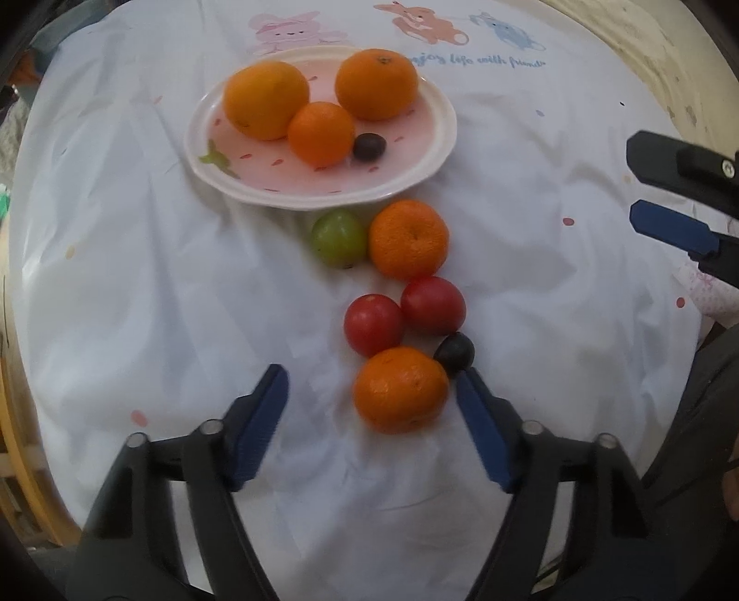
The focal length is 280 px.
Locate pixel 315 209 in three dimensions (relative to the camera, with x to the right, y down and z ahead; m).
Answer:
(-0.028, -0.044, 0.136)

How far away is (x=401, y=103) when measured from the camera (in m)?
0.170

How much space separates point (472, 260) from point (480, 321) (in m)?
0.037

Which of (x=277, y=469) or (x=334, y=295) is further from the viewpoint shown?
(x=334, y=295)

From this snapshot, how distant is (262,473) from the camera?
11.3 centimetres

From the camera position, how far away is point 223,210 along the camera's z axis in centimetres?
14.7

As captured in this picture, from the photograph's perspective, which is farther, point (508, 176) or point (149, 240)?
point (508, 176)

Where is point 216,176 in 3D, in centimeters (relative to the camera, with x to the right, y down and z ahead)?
(-9.1, -7.1, 13.9)

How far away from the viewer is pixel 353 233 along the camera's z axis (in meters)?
0.142

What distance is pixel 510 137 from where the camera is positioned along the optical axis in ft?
0.637

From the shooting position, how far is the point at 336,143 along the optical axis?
0.497 ft

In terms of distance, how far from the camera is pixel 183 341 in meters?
0.122

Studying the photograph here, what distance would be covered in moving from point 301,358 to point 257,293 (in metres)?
0.040

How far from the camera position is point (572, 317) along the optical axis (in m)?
0.153

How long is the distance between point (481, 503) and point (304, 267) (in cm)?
16.2

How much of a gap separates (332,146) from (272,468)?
0.589 ft
